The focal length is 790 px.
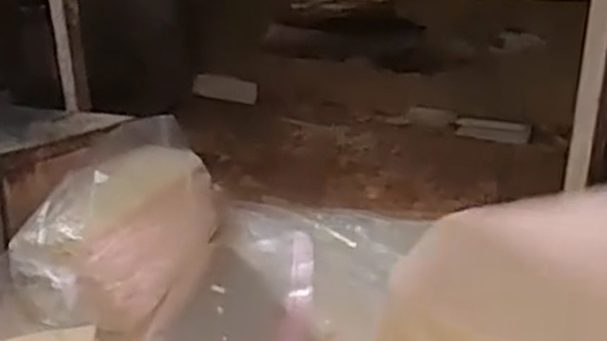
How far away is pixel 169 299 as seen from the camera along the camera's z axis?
91.5cm

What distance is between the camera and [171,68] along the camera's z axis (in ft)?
5.139

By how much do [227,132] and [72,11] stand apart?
52.7 centimetres

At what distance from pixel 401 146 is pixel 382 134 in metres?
0.045

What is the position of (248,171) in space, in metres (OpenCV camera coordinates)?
(-0.092, 0.002, 1.308)

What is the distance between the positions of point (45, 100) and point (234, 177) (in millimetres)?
538

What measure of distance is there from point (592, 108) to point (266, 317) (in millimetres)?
453

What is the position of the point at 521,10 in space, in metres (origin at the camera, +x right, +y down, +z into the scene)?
(0.371, -0.276, 1.378)

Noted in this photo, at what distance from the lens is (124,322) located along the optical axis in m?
0.872

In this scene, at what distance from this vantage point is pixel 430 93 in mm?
1527

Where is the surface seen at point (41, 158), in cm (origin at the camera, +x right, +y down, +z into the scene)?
(-33.0, -1.5, 97.1)

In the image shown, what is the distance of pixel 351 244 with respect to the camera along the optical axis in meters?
0.973

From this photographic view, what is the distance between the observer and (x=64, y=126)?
1112mm

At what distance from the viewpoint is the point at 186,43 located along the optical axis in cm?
155.0

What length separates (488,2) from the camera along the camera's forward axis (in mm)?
1389

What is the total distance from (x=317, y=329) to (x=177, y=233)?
207 millimetres

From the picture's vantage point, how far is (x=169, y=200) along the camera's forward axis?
949mm
